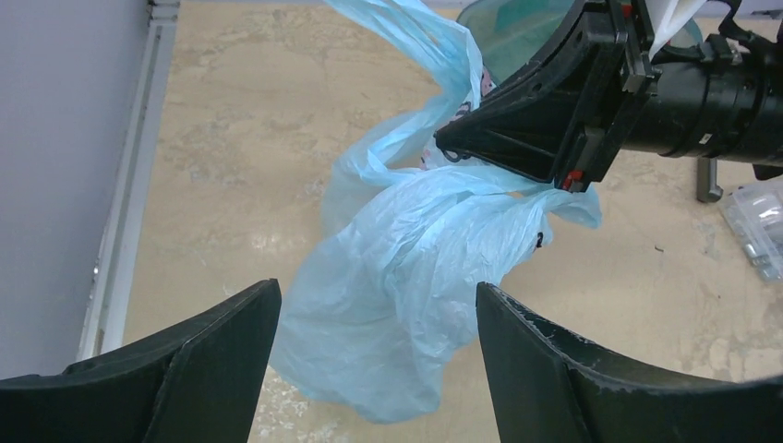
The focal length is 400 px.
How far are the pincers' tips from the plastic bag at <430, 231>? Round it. roughly 3 in
